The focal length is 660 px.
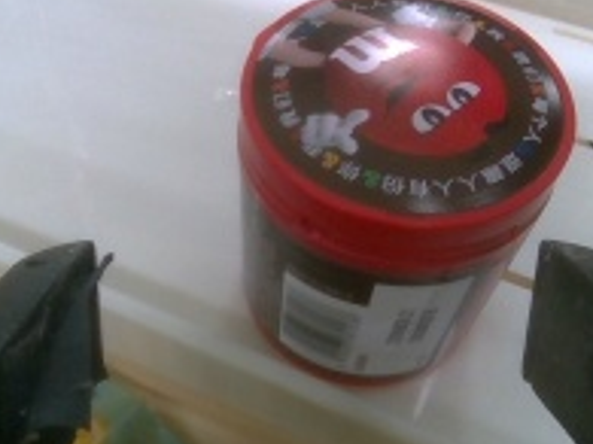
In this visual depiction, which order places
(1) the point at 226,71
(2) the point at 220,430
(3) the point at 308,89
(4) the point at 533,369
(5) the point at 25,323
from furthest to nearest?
(1) the point at 226,71 > (2) the point at 220,430 > (3) the point at 308,89 > (4) the point at 533,369 > (5) the point at 25,323

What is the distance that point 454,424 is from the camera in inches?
7.00

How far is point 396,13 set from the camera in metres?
0.14

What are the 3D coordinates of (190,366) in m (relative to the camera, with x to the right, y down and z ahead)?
(-0.025, 0.034, 0.153)

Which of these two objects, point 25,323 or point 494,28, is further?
point 494,28

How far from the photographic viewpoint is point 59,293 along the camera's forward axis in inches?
3.14

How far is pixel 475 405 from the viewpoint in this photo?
0.18 metres

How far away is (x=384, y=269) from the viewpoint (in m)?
0.13

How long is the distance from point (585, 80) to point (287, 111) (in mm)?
164

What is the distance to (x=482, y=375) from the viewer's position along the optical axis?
0.19 metres

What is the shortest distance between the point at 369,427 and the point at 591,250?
6.2cm

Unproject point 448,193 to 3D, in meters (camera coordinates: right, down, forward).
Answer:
(0.027, -0.005, 0.119)

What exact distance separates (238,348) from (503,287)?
99mm

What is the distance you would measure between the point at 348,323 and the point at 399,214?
3.9cm

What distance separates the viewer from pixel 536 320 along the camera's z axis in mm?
101

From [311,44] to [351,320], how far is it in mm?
60

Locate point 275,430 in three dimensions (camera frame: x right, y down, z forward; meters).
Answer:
(-0.007, 0.065, 0.206)

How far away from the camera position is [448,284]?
0.436ft

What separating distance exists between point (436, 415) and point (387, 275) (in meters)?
0.07

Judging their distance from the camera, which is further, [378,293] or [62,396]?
[378,293]

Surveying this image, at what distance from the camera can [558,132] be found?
0.422ft

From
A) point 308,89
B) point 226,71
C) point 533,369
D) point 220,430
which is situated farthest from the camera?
point 226,71

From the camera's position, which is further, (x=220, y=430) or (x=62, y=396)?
(x=220, y=430)
